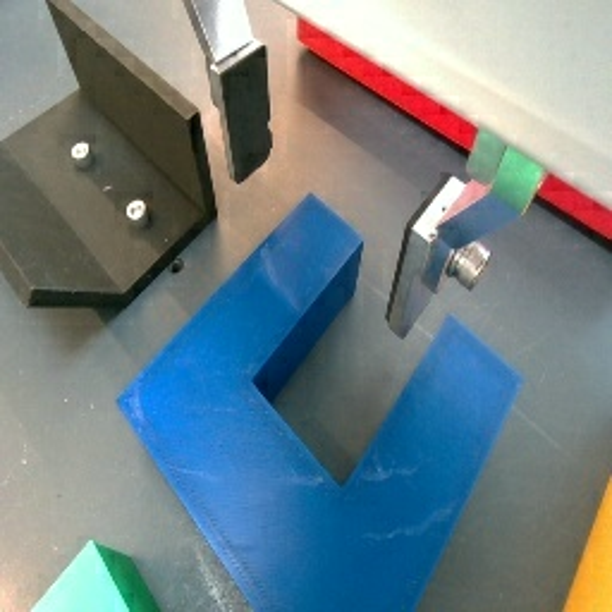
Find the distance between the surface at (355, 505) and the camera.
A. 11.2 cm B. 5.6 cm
A.
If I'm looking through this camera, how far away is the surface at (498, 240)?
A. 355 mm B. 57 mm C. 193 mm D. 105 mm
C.
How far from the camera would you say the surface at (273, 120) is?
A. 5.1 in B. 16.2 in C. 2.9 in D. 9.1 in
D.
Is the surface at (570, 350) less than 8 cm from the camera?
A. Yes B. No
B.
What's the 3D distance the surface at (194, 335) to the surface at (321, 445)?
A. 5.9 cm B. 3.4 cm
A.
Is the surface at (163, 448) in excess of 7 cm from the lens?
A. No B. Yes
B.
